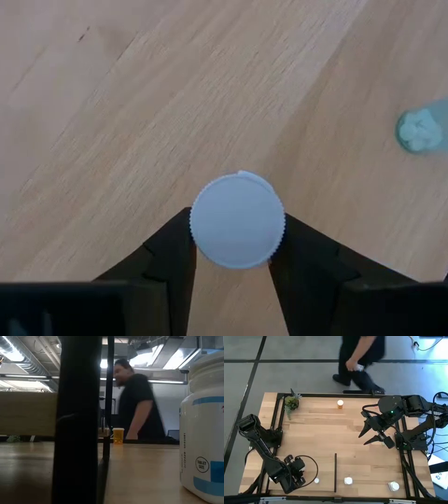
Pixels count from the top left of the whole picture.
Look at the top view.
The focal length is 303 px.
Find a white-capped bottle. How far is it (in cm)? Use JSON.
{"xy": [237, 221], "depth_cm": 8.8}
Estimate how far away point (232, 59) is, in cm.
15.3
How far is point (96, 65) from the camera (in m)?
0.191
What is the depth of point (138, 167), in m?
0.145
